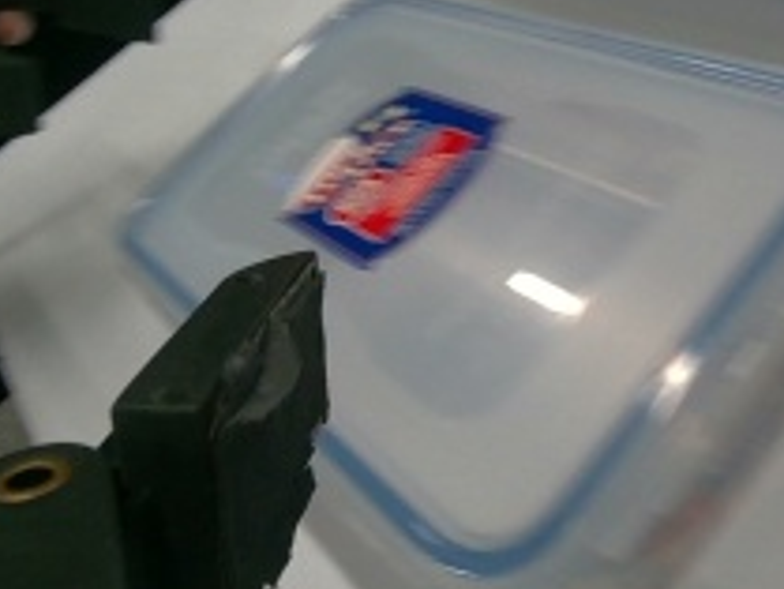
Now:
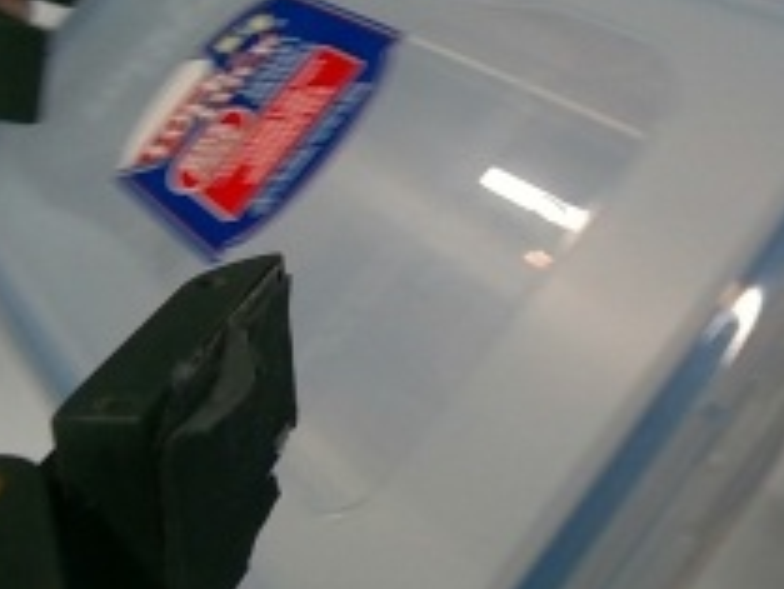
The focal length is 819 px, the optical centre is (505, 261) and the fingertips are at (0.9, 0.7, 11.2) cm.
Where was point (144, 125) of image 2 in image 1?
[302, 181]
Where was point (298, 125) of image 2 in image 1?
[429, 178]
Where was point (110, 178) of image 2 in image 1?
[276, 218]
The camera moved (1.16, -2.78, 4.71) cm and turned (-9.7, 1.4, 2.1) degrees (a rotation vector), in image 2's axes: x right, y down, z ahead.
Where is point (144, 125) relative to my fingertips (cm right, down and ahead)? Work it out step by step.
Same point in image 1: (302, 181)
Lens distortion: small
Without the rotation = (302, 181) rotated by (9.7, -1.4, -2.1) degrees = (268, 45)
Parallax in x = 268 - 144 = 124 px
Pixels from centre = 268 - 505 = -237 px
Depth = (focal length * move right - pixels from centre * move ahead) / parallax = (819 * 1.16 - (-237) * 4.71) / 124 = (950.04 - (-1116.27)) / 124 = 2066.31 / 124 = 16.7 cm
Right of the camera = (x - centre x) * depth / focal length = (144 - 505) * 16.7 / 819 = -7.4 cm
Down from the camera = (y - centre y) * depth / focal length = (125 - 261) * 16.7 / 819 = -2.8 cm
From the fingertips = (right, down, depth) - fingertips = (-7.4, -2.8, 16.7) - (0.9, 0.7, 11.2) = (-8.3, -3.5, 5.5) cm
Between the fingers? no
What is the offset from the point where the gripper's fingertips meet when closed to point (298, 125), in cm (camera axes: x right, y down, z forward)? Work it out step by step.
Same point in image 1: (429, 178)
Lens distortion: small
Without the rotation = (429, 178) rotated by (9.7, -1.4, -2.1) degrees = (400, 37)
Parallax in x = 400 - 298 = 102 px
Pixels from centre = 400 - 505 = -105 px
Depth = (focal length * move right - pixels from centre * move ahead) / parallax = (819 * 1.16 - (-105) * 4.71) / 102 = (950.04 - (-494.55)) / 102 = 1444.59 / 102 = 14.2 cm
Right of the camera = (x - centre x) * depth / focal length = (298 - 505) * 14.2 / 819 = -3.6 cm
Down from the camera = (y - centre y) * depth / focal length = (125 - 261) * 14.2 / 819 = -2.4 cm
From the fingertips = (right, down, depth) - fingertips = (-3.6, -2.4, 14.2) - (0.9, 0.7, 11.2) = (-4.5, -3.1, 3.0) cm
Between the fingers? no
